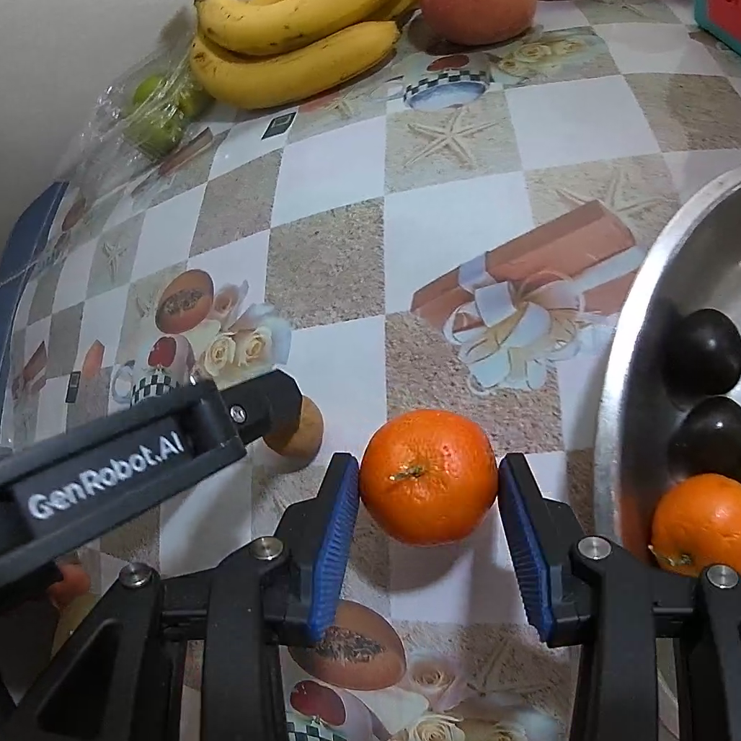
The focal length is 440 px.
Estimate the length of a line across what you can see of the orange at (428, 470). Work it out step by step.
Real size: about 3.8 cm
Edges: (428, 409), (428, 545)
Size in pixels = 545 - 409 = 136 px
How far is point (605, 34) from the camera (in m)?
0.200
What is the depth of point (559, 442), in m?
0.148
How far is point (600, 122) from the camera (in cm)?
18.0
